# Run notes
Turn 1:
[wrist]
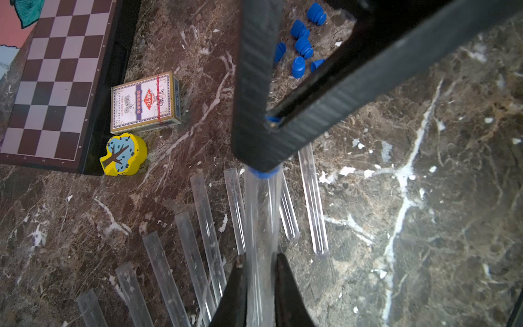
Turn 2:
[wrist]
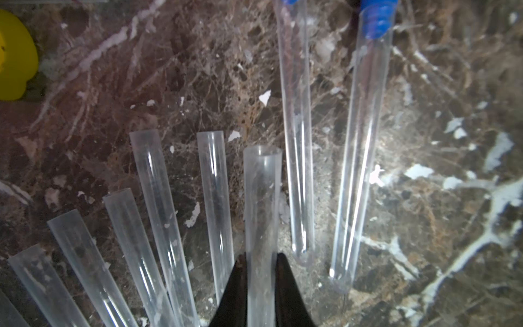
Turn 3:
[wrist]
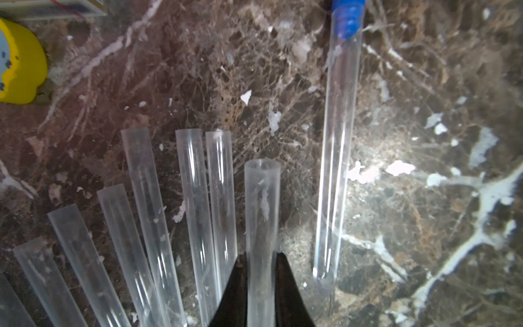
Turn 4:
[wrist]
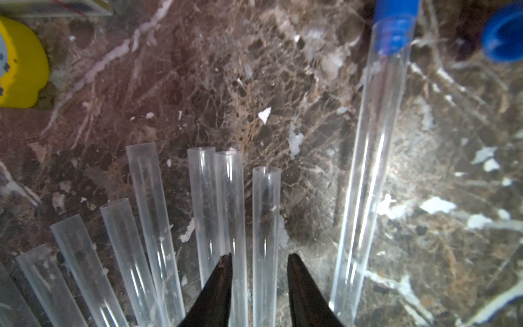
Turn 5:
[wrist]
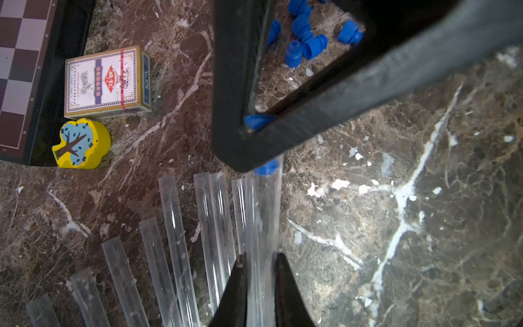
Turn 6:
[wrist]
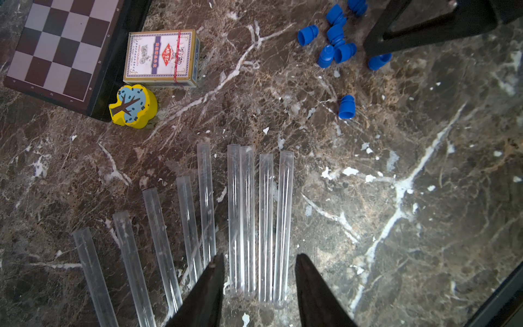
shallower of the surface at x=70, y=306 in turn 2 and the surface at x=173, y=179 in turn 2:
surface at x=173, y=179 in turn 2
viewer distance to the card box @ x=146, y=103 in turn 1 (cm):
22.7
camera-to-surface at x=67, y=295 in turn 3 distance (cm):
15.1
